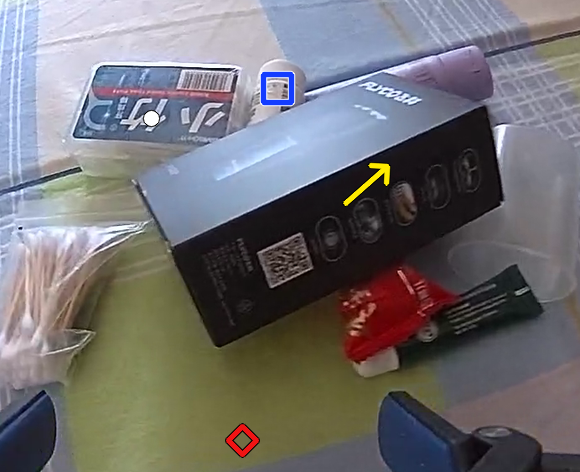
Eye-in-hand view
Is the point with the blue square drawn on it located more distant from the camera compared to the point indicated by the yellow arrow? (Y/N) Y.
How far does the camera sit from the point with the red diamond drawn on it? 22.9 cm.
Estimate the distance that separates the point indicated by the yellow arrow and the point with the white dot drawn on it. 12.5 cm.
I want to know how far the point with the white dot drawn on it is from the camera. 28.4 cm.
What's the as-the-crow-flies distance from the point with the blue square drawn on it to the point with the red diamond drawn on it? 16.2 cm.
